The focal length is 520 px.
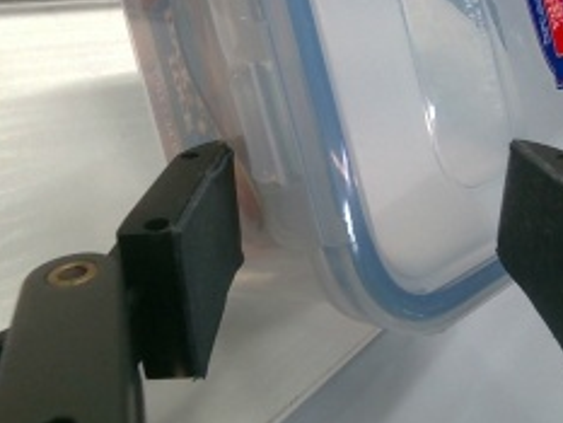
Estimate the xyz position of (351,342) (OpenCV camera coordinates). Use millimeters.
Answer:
(51, 93, 376)

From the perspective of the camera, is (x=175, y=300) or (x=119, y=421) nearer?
(x=119, y=421)

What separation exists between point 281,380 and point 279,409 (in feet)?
0.060

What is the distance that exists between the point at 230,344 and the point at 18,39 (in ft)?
1.029

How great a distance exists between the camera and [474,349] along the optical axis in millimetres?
433

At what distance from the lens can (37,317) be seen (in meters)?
0.066

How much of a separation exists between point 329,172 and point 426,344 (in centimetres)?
35.5

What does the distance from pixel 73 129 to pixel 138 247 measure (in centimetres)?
37.2

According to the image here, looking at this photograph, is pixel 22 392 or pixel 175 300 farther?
pixel 175 300

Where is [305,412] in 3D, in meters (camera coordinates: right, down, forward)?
(0.017, 0.131, 0.346)

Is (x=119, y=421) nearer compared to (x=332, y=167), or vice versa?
(x=119, y=421)

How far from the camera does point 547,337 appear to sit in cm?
47.8

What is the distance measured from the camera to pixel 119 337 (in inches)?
2.44

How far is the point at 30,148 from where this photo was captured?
1.275 feet

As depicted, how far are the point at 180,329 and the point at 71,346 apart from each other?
0.021 m

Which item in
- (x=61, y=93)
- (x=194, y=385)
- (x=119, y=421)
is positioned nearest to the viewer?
(x=119, y=421)

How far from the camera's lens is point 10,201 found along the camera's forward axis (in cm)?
35.7

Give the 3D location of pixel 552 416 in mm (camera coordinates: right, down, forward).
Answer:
(227, 172, 422)

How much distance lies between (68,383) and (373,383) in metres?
0.350

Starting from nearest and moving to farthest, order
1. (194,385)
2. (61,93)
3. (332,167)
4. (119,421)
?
1. (119,421)
2. (332,167)
3. (194,385)
4. (61,93)

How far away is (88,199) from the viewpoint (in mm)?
380

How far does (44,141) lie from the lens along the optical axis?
0.397 meters

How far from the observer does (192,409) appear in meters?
0.308
